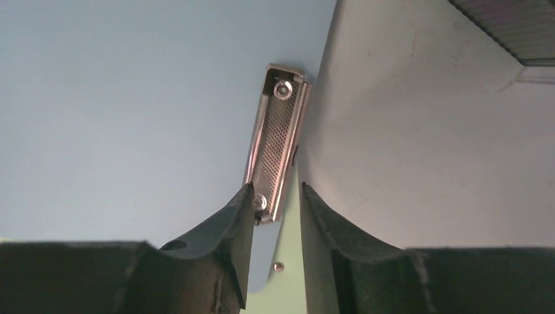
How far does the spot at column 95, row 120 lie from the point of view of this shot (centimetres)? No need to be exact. roughly 18 centimetres
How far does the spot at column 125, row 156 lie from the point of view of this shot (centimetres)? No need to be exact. roughly 18 centimetres
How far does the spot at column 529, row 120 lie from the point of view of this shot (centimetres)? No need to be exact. roughly 18 centimetres
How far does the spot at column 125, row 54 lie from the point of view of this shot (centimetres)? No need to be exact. roughly 17 centimetres
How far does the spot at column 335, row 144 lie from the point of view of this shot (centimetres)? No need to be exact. roughly 19 centimetres
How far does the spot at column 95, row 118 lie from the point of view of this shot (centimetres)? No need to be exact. roughly 18 centimetres
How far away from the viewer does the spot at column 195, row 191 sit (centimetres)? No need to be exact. roughly 19 centimetres
